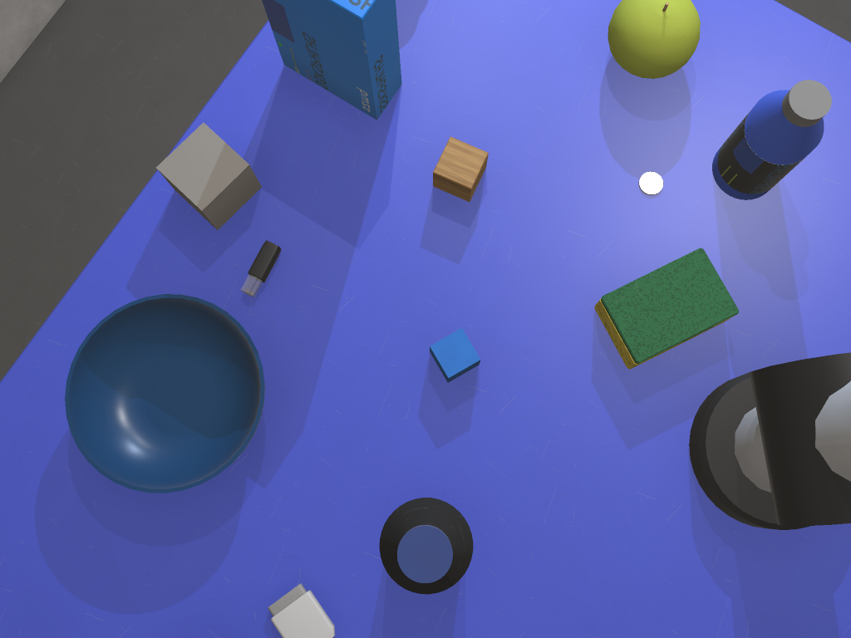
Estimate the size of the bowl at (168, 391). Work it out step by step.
True span ≈ 15.2 cm
Endpoints: (69, 425), (260, 361)
Span in the image = √((260 - 69)² + (425 - 361)²) = 201 px
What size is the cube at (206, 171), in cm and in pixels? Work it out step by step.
True span ≈ 7.0 cm
Endpoints: (179, 145), (241, 206)
Span in the image = √((241 - 179)² + (206 - 145)²) = 87 px
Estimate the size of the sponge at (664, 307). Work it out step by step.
True span ≈ 9.7 cm
Endpoints: (609, 336), (721, 279)
Span in the image = √((721 - 609)² + (336 - 279)²) = 126 px
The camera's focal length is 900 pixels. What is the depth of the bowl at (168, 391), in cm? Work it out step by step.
Depth = focal length × true span / span in the image = 900 × 15.2 / 201 = 68.1 cm
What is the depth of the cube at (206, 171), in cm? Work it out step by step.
Depth = focal length × true span / span in the image = 900 × 7.0 / 87 = 72.4 cm
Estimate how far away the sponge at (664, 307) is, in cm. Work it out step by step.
Depth = focal length × true span / span in the image = 900 × 9.7 / 126 = 69.3 cm
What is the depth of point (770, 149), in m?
0.667
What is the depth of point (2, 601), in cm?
70.3
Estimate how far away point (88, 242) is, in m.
1.720
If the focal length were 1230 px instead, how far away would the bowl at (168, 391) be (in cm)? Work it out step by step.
Depth = focal length × true span / span in the image = 1230 × 15.2 / 201 = 93.0 cm
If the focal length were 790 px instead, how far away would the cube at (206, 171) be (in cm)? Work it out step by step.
Depth = focal length × true span / span in the image = 790 × 7.0 / 87 = 63.6 cm
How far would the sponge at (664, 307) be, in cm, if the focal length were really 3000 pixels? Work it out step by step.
Depth = focal length × true span / span in the image = 3000 × 9.7 / 126 = 231.0 cm
